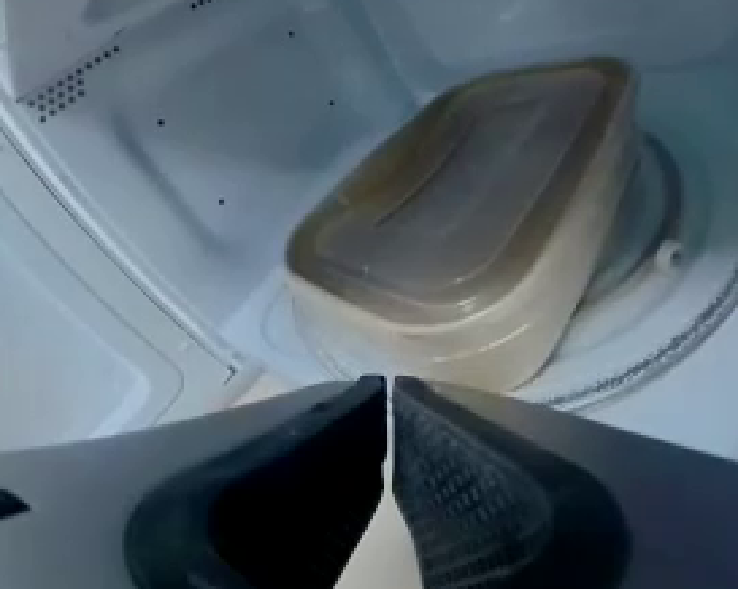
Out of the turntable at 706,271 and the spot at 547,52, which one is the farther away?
spot at 547,52

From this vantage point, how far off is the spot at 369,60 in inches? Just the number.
12.1

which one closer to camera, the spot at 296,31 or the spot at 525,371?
spot at 525,371

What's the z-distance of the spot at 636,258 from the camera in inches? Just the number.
5.6

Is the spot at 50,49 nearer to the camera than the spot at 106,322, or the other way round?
spot at 50,49

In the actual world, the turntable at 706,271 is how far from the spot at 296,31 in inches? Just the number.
11.7

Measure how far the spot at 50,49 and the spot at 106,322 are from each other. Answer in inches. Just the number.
5.9

